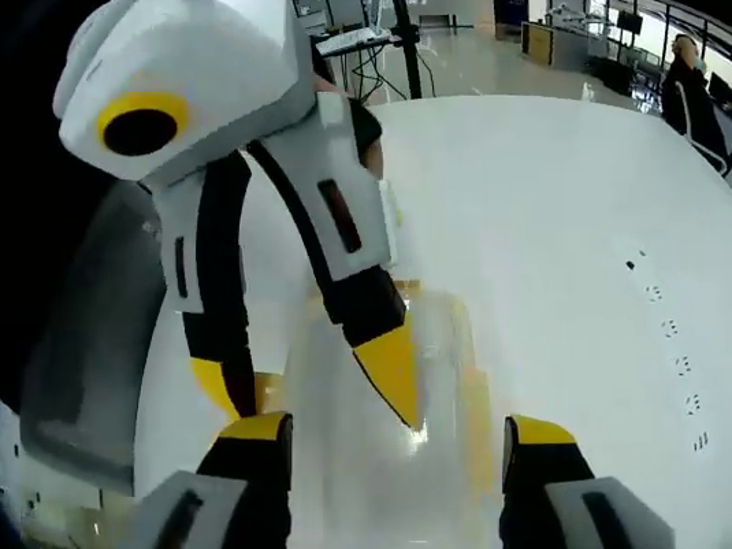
Input: How far does the camera sit from the container at pixel x=366, y=475?
1: 4.1 in
2: 6.8 in
3: 18.8 in
4: 11.3 in
Output: 2
Input: Depth check: which is nearer the camera, the surface at x=580, y=174 or the surface at x=478, y=286?
1: the surface at x=478, y=286
2: the surface at x=580, y=174
Output: 1
Input: what is distance of the surface at x=454, y=243 to the camera
1: 18.9 in
2: 11.0 in
Output: 2
Input: Compare the surface at x=331, y=270 with the surface at x=482, y=236: which one is closer to the camera?
1: the surface at x=331, y=270
2: the surface at x=482, y=236
Output: 1
Input: Straight-line distance, the surface at x=478, y=286 to the container at pixel x=366, y=475?
1: 7.3 in
2: 3.5 in
3: 1.7 in
4: 0.8 in
Output: 1
Input: What is the distance between the surface at x=454, y=243 and the surface at x=331, y=270, measured point to point?
1: 2.2 in
2: 16.2 in
3: 8.3 in
4: 4.2 in
Output: 3
Input: How far is the surface at x=324, y=373 from me, looking through this camera?
1: 4.6 in
2: 9.1 in
Output: 2
